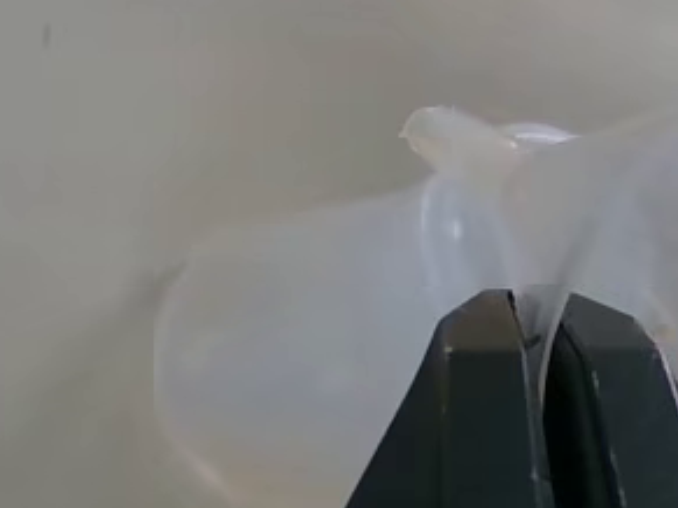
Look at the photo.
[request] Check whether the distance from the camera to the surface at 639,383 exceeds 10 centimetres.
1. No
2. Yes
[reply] 1
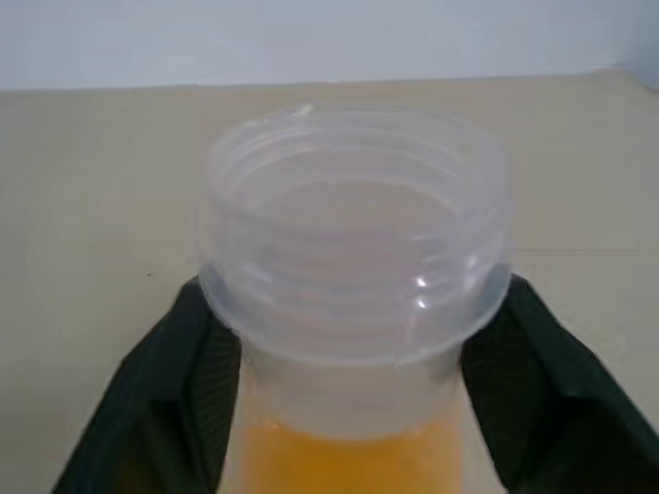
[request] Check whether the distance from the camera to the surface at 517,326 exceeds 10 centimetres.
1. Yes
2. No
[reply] 2
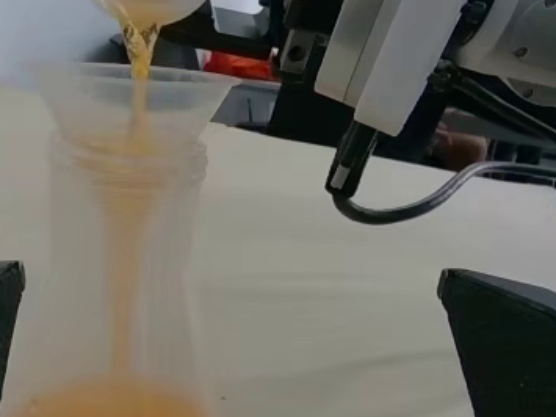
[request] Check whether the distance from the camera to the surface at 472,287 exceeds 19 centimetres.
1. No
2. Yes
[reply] 1
